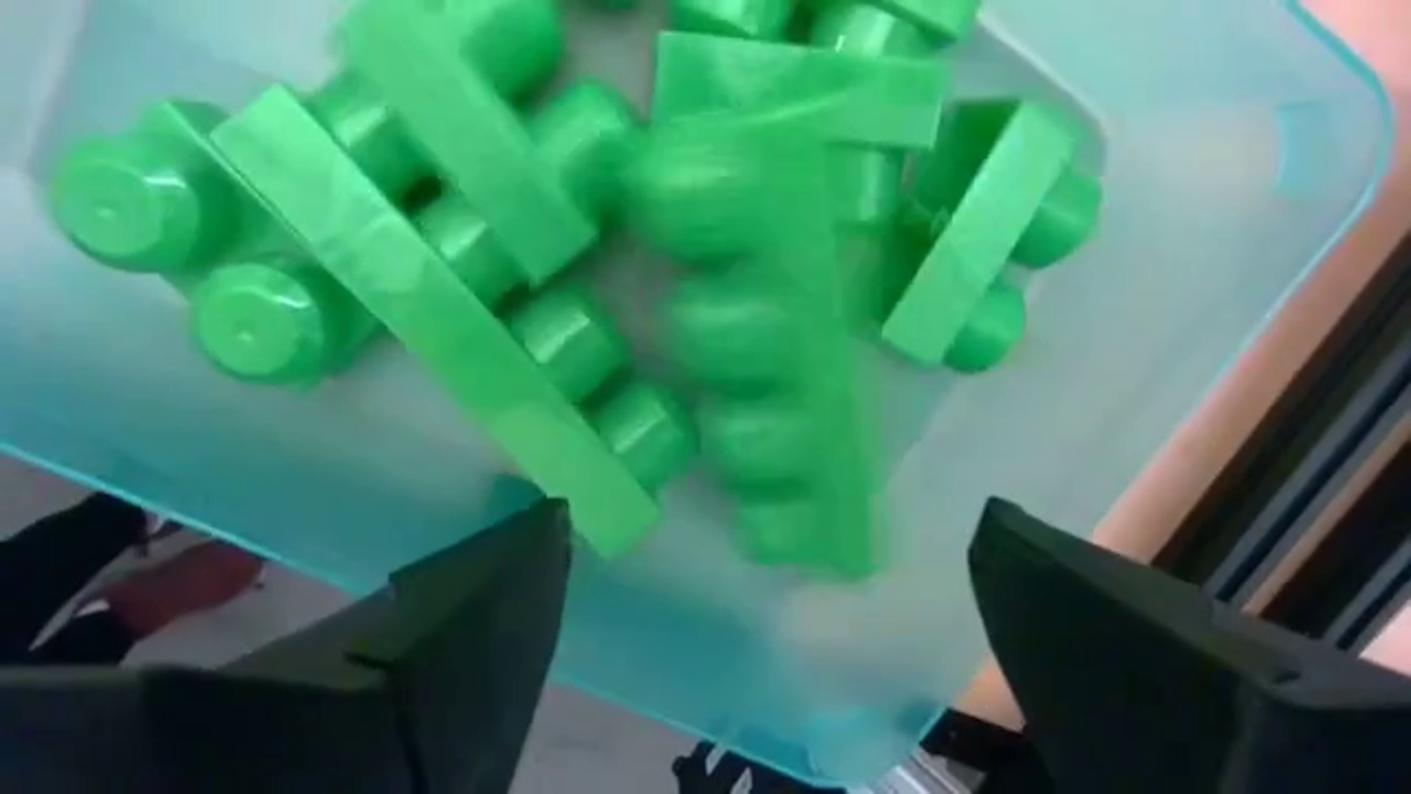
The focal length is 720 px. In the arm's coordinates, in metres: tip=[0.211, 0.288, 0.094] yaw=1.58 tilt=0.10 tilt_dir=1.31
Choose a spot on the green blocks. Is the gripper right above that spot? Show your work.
Green blocks: pixel (728, 331)
Spot straight below the gripper: (739, 405)
Offset right in the picture ≈ -0.003 m
Offset up in the picture ≈ 0.017 m
Picture right, in the arm's axes = (cos(yaw), sin(yaw)) = (cos(1.58), sin(1.58)) = (-0.009, 1.000)
Picture up, in the arm's axes = (-sin(yaw), cos(yaw)) = (-1.000, -0.009)
Move = offset right · picture right + offset up · picture up = -0.003 · (-0.009, 1.000) + 0.017 · (-1.000, -0.009) = (-0.017, -0.003) m
New position = tip + move = (0.211, 0.288) + (-0.017, -0.003) = (0.194, 0.285) m
Distance to move = √((-0.017)² + (-0.003)²) = 0.017 m
Lined up (within 0.02 m)? 0.017 < 0.02, so yes
